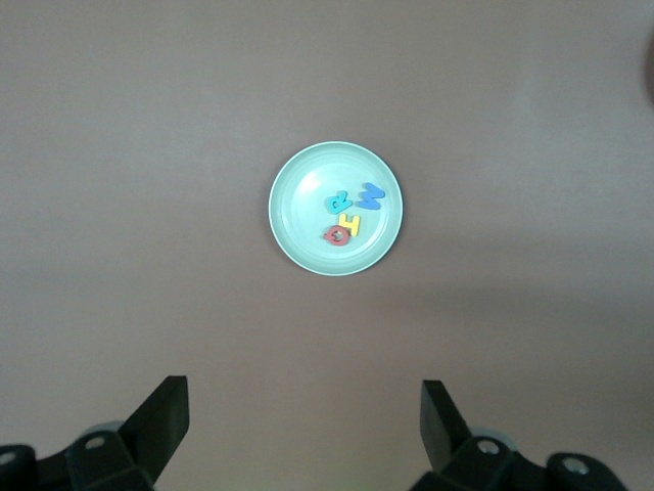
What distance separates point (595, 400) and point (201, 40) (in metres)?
0.844

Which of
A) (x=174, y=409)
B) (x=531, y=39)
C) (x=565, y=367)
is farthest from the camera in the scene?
(x=565, y=367)

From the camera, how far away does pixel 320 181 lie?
603 mm

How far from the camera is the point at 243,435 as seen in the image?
674mm

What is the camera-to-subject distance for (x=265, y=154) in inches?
23.78

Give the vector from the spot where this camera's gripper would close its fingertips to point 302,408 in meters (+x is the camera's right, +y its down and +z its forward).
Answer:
(-0.035, 0.204, 0.500)

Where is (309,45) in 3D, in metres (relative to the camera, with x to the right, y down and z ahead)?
(-0.031, -0.300, 0.578)

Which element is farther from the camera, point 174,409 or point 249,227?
point 249,227

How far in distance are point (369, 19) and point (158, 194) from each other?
0.411 m

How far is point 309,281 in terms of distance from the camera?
2.072 feet

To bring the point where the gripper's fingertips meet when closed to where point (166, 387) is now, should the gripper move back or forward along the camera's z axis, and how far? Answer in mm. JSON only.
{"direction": "back", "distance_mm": 27}

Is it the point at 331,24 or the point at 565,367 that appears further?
the point at 565,367

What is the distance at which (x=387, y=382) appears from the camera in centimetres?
65.3

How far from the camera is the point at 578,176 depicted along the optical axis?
0.596 meters

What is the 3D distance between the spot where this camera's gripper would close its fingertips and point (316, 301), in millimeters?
472

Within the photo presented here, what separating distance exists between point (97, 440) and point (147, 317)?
59.7cm

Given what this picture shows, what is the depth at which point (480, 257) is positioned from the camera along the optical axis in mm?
618

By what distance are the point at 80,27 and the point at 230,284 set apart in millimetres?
444

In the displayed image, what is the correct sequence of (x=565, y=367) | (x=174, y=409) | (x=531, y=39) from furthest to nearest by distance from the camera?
(x=565, y=367)
(x=531, y=39)
(x=174, y=409)

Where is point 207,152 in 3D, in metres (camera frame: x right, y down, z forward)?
(-0.187, -0.149, 0.606)

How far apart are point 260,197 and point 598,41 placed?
0.544 m

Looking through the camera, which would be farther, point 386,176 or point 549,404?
point 549,404

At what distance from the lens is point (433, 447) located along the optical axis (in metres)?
0.132

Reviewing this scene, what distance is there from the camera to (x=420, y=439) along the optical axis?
0.666 metres

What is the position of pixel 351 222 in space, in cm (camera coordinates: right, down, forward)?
(3.2, -4.2, 60.8)

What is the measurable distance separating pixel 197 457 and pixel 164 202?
0.442m

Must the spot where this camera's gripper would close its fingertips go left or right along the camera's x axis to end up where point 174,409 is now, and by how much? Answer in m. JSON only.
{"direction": "left", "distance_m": 0.044}
